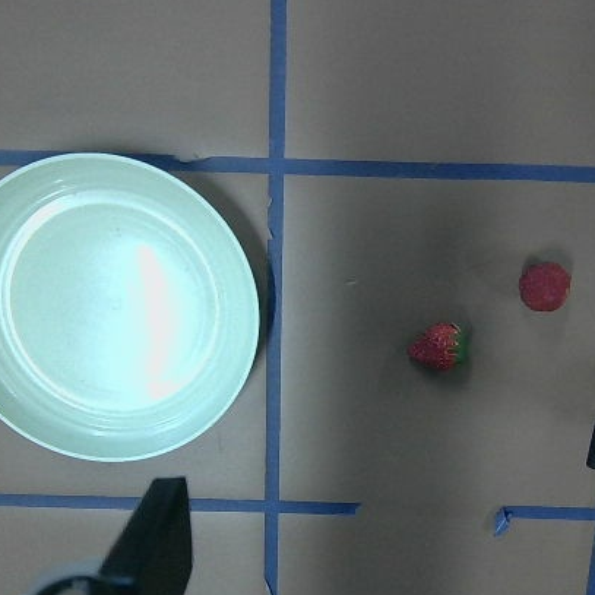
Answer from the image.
Would the tool's pointing direction hit within 34 mm of the strawberry located at x=437, y=348?
nope
I want to know the distance between the gripper fingertips and the plate located at x=103, y=312. In mm, please.
334 mm
Moving forward 200 mm along where it's aimed, does the hand stay short of the strawberry located at x=437, y=348?
yep
